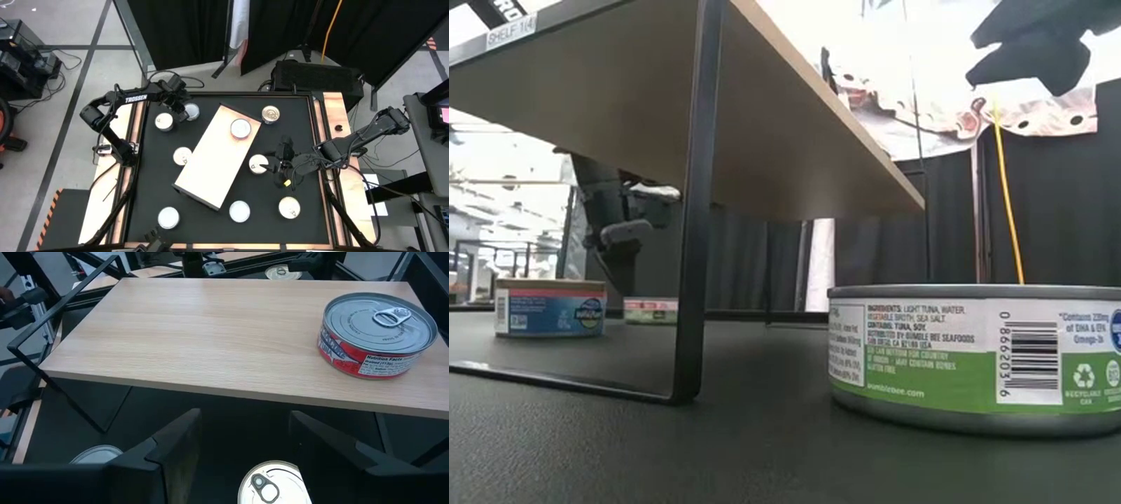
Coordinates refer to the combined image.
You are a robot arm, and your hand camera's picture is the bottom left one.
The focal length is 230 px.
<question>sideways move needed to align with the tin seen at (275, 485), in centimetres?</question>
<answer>right by 4.3 cm</answer>
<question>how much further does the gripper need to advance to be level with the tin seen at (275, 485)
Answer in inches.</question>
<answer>3.6 in</answer>
